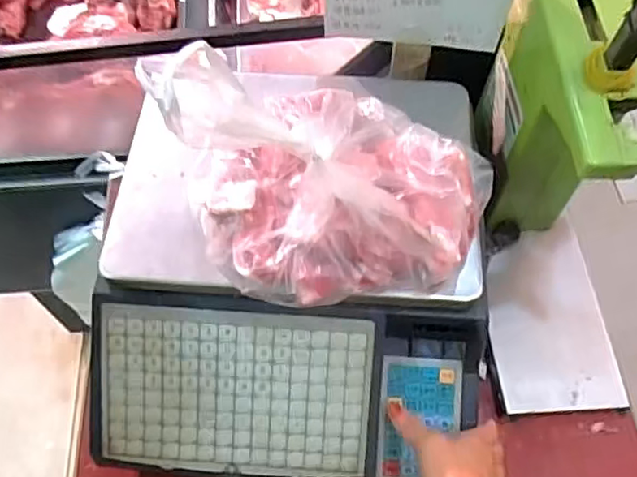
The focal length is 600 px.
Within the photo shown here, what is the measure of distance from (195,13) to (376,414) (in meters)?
0.811

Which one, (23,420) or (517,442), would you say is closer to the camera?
(517,442)

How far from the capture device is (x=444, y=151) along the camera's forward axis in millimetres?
500

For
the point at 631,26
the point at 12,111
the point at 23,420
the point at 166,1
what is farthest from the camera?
the point at 23,420

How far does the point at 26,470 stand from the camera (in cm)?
133.0

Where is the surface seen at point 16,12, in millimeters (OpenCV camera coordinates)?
(-541, -406, 1067)

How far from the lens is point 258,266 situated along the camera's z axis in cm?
46.7

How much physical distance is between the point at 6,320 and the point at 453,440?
1239 millimetres

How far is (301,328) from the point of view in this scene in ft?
1.743

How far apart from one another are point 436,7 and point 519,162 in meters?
0.180

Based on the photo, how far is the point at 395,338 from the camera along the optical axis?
561 millimetres

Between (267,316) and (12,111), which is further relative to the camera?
(12,111)

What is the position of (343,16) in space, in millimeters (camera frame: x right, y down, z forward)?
(25, -228, 610)

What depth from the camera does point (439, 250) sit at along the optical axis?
0.473 meters

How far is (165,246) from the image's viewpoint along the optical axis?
53.2 cm

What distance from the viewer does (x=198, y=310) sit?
0.532 meters

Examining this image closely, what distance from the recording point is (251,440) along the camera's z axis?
1.808ft

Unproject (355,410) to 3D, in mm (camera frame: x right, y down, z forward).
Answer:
(34, 157, 544)

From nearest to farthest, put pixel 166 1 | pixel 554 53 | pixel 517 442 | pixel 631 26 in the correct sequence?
pixel 631 26 < pixel 554 53 < pixel 517 442 < pixel 166 1

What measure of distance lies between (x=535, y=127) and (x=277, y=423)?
37.5 cm

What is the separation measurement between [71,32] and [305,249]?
740 millimetres

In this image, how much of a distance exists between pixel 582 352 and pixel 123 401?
483 millimetres

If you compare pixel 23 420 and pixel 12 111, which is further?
pixel 23 420
